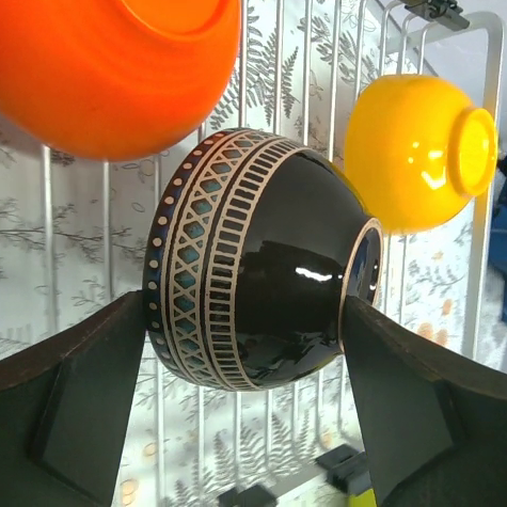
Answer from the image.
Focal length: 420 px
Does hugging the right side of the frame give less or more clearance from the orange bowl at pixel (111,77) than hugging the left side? More.
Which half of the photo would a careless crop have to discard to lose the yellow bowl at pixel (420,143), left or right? Right.
